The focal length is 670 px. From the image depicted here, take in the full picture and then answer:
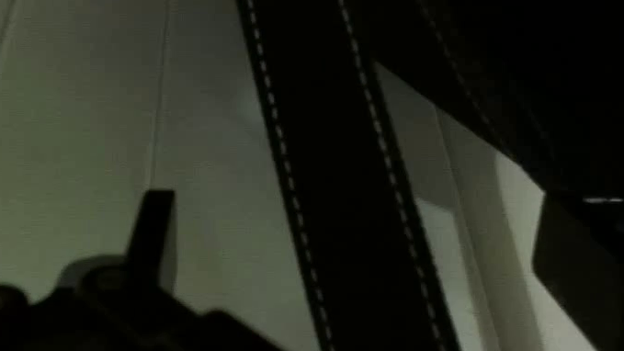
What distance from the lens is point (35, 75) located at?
33.2cm

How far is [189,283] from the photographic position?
0.29 m

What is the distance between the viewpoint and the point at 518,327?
333mm

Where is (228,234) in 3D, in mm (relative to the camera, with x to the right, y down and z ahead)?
(-39, 28, 313)

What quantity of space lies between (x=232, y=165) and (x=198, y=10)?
117 mm

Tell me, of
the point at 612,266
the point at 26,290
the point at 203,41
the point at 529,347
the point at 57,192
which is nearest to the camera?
the point at 612,266

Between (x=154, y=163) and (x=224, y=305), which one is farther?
(x=154, y=163)

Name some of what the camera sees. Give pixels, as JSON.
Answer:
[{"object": "strap", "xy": [343, 130]}]

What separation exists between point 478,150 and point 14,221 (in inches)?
10.12

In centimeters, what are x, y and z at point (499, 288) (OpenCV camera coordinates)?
(8.9, 5.4, 34.4)

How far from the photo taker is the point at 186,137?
34.2 cm

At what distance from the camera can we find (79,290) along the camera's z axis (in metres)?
0.11

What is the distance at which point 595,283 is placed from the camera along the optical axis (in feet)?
0.47

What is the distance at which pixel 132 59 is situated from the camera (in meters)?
0.36

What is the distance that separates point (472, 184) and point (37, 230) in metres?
0.23

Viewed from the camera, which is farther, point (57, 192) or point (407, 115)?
point (407, 115)

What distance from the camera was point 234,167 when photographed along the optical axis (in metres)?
0.34

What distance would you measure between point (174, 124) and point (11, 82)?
0.279 feet
